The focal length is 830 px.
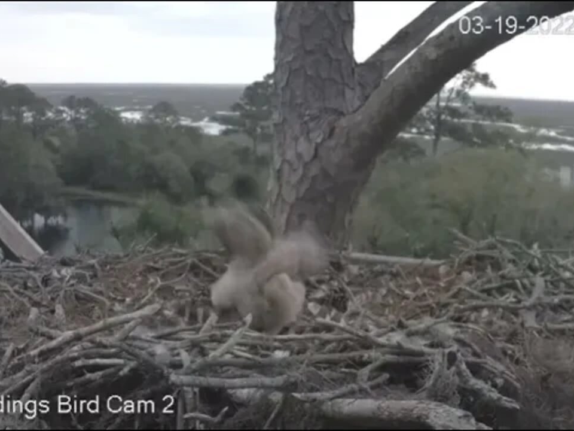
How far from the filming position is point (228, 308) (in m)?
1.32

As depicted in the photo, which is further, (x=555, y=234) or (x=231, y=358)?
(x=555, y=234)

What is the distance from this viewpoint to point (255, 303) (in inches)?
50.3

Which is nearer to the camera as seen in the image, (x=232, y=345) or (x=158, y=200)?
(x=232, y=345)

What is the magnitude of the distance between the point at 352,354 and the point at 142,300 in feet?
1.49

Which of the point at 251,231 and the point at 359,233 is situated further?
the point at 359,233

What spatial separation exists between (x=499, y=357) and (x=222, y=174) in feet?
1.95

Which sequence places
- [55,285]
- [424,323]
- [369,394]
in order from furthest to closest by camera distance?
[55,285], [424,323], [369,394]

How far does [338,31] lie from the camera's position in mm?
1420

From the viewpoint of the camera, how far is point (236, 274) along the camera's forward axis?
1.33 m

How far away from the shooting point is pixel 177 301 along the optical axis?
138 centimetres

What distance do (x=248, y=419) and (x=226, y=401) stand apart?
0.12 m

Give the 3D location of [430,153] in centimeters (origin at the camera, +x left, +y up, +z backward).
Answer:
(-29, 13, -168)

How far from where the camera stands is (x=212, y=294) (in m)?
1.35

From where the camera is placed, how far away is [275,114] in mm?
1518

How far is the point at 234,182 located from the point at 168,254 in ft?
0.70

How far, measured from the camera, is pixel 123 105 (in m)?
1.45

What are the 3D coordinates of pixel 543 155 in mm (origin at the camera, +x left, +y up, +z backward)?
(-514, 121, -1647)

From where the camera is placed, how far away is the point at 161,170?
1.54 metres

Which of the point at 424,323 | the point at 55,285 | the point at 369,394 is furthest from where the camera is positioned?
the point at 55,285

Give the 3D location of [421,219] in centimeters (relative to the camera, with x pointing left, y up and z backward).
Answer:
(-29, -1, -176)

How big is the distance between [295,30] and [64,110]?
0.46 meters

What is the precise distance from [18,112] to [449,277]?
87cm
